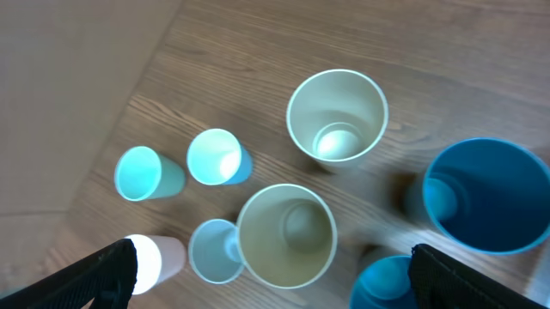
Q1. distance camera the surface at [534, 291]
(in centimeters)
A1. 32.6 cm

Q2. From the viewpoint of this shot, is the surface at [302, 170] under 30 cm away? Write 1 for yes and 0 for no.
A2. 0

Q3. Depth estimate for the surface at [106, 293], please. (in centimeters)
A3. 8.0 cm

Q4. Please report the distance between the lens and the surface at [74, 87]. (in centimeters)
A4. 44.3 cm

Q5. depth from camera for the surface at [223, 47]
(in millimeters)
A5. 505 mm

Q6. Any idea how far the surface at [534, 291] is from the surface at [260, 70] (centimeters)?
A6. 47.3 cm

